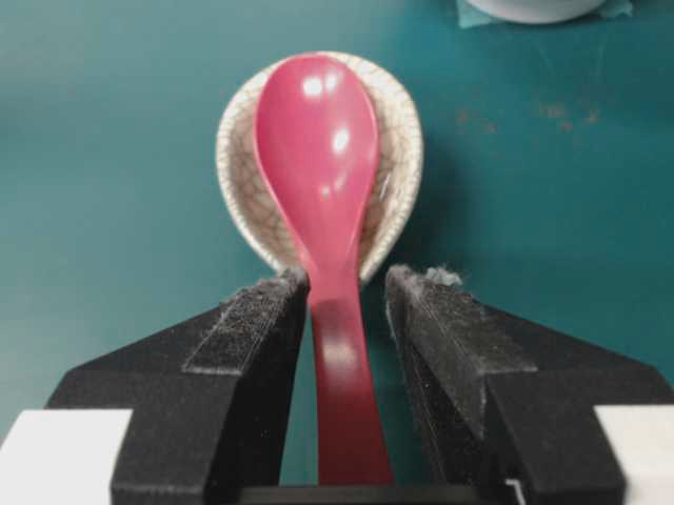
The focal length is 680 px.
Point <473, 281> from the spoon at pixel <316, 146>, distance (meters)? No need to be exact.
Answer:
0.07 m.
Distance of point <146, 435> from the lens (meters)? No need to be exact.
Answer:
0.09 m.
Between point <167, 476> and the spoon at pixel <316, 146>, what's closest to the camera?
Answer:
Point <167, 476>.
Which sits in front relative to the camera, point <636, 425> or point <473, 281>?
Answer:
Point <636, 425>.
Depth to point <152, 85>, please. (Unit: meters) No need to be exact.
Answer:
0.28 m.
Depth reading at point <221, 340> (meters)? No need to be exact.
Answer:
0.12 m.
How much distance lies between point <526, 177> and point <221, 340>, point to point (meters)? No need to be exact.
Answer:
0.15 m.
